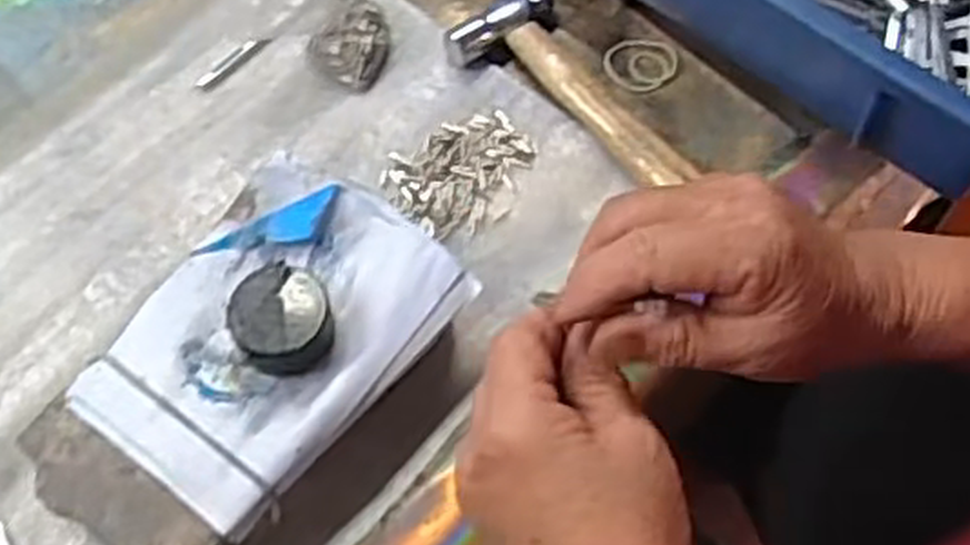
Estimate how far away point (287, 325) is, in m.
0.405
